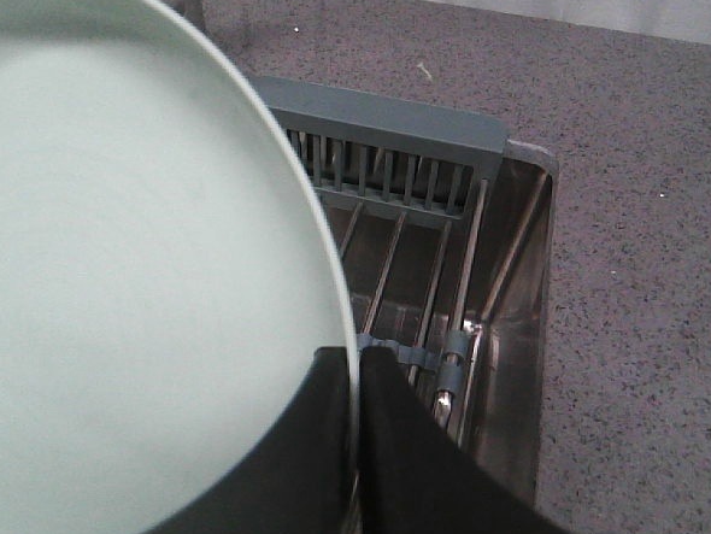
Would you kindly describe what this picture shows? A large white plate is held in front of a metal basin containing a rack with metal rods and grey plastic parts, set in a speckled countertop.
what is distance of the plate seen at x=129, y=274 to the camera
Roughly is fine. 15 centimetres.
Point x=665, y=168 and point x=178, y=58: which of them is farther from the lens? Point x=665, y=168.
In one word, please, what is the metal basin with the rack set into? Countertop
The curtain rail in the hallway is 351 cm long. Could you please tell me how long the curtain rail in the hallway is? The curtain rail in the hallway is 351 cm long.
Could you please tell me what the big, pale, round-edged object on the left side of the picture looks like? A white plate
